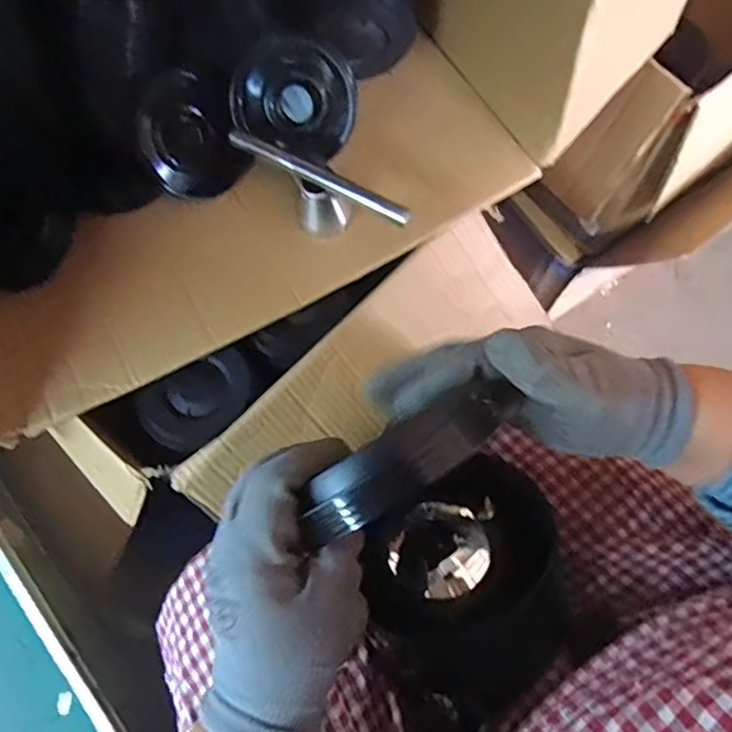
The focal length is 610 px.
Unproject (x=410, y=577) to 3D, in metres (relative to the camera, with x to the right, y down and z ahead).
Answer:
(0.028, 0.131, 0.376)

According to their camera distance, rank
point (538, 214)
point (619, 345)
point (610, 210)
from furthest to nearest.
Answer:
point (619, 345) > point (538, 214) > point (610, 210)

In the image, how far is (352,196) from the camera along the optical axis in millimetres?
569

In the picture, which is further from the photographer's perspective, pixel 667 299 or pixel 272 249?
pixel 667 299

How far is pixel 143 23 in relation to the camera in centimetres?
56.3

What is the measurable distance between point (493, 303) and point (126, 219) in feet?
1.31

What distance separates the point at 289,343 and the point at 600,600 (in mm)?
370

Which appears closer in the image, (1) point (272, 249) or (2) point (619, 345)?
(1) point (272, 249)

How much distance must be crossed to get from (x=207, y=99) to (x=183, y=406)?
12.13 inches

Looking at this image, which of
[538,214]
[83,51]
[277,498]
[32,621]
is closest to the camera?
[277,498]

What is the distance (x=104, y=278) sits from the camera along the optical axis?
61.9cm

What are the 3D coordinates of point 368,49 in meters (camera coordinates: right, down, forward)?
(0.003, -0.314, 0.605)

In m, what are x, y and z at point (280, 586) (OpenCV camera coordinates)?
(-0.037, 0.096, 0.266)

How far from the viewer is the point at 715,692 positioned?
226 millimetres

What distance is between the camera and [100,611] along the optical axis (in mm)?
627

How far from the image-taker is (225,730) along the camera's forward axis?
0.859ft

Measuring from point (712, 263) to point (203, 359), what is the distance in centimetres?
129.0

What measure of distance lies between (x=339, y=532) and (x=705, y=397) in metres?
0.20

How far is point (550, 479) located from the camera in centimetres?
41.6

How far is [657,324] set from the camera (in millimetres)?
1383

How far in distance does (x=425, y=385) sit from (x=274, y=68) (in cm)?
43.2

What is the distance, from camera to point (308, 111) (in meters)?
0.61

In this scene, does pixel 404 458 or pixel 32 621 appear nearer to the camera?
pixel 404 458
